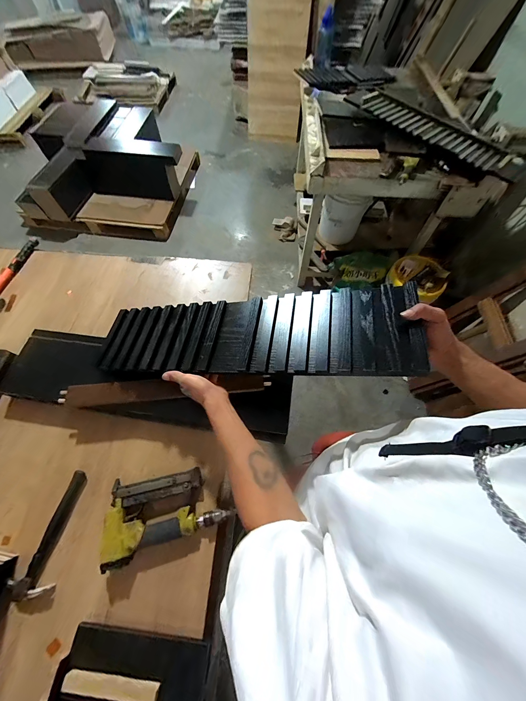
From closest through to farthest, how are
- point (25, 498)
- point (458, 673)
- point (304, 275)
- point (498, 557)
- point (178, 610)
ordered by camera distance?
point (458, 673)
point (498, 557)
point (178, 610)
point (25, 498)
point (304, 275)

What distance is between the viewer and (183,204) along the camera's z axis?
2.446m

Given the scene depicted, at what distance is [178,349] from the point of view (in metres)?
0.577

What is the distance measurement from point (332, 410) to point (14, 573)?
1382 millimetres

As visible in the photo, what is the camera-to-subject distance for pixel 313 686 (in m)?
0.161

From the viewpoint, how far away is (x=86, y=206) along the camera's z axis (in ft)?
7.400

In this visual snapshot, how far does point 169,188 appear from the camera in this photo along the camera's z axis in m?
2.223

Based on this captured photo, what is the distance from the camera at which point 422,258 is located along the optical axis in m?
1.605

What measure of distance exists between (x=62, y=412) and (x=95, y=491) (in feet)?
0.745

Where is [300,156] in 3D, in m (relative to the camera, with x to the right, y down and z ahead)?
(0.308, -1.612, 2.182)

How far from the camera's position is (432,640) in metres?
0.140

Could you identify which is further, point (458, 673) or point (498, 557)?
point (498, 557)

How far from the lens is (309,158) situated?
132.7 centimetres

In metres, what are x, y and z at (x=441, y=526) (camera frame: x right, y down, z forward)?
(0.122, 0.121, 0.180)

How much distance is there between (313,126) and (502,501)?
1.886m

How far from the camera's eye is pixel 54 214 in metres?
2.091

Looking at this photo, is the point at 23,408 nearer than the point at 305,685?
No

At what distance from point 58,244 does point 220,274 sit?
2116 mm

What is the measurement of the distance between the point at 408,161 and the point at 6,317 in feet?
5.799

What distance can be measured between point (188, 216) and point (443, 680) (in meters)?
2.793

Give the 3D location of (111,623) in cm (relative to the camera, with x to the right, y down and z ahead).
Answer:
(-27.1, 48.6, 46.8)

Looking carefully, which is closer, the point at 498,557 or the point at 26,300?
the point at 498,557

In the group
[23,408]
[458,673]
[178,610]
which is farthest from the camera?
[23,408]
